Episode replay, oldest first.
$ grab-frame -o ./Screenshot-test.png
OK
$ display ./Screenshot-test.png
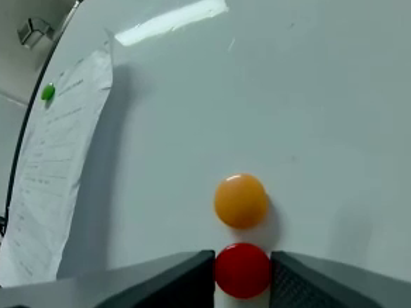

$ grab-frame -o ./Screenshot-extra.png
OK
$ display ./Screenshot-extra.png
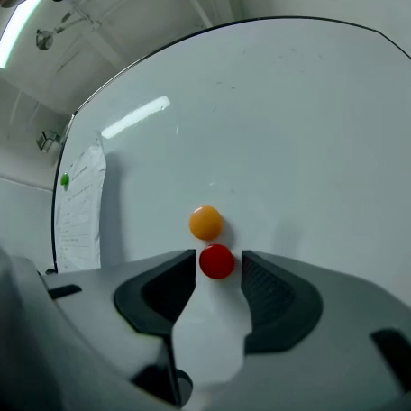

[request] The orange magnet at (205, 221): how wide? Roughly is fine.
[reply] It's about 3 cm across.
